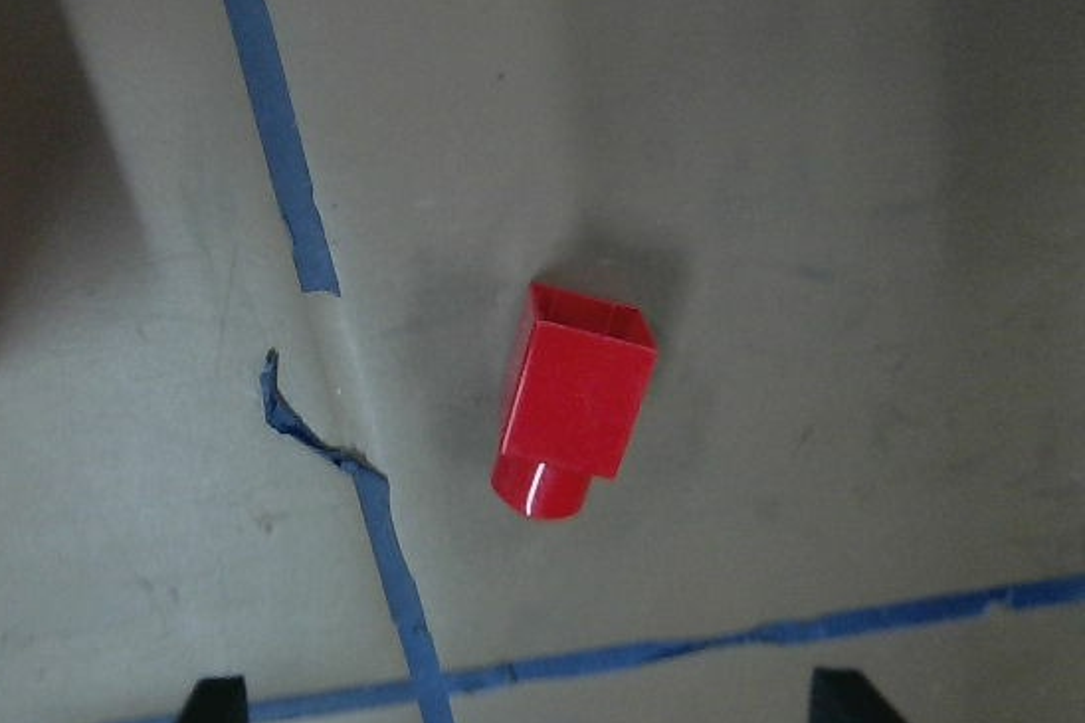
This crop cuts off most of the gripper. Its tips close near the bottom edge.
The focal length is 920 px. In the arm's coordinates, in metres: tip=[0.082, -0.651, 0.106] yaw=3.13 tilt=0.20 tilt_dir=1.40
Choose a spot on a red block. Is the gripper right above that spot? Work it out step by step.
Red block: pixel (585, 357)
Spot straight below the gripper: (510, 482)
Error right in the picture ≈ 0.018 m
Error up in the picture ≈ 0.037 m
Picture right, in the arm's axes = (cos(yaw), sin(yaw)) = (cos(3.13), sin(3.13)) = (-1.000, 0.012)
Picture up, in the arm's axes = (-sin(yaw), cos(yaw)) = (-0.012, -1.000)
Move = error right · picture right + error up · picture up = 0.018 · (-1.000, 0.012) + 0.037 · (-0.012, -1.000) = (-0.018, -0.037) m
Target = tip + move = (0.082, -0.651) + (-0.018, -0.037) = (0.064, -0.688) m
Distance to move = √((-0.018)² + (-0.037)²) = 0.041 m
Lined up (within 0.02 m)? 0.041 ≥ 0.02, so no
